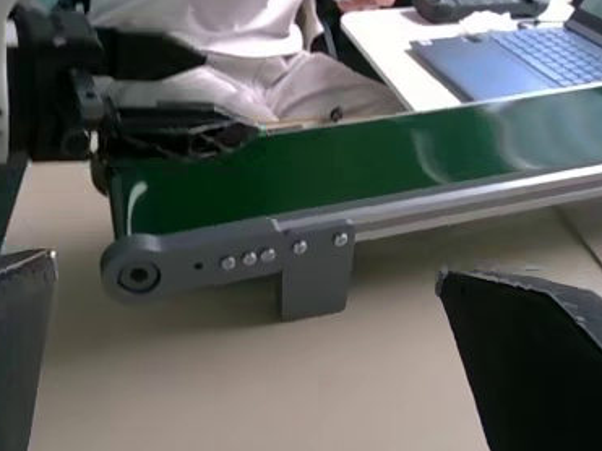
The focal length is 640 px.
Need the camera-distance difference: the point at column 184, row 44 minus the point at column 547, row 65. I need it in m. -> -0.319 metres.
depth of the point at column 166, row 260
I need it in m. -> 0.299 metres.
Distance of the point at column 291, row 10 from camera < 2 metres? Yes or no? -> Yes.
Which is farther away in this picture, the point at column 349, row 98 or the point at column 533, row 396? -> The point at column 349, row 98.
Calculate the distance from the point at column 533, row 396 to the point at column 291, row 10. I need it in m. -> 0.695 metres.
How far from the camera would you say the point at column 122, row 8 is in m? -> 0.658 metres.
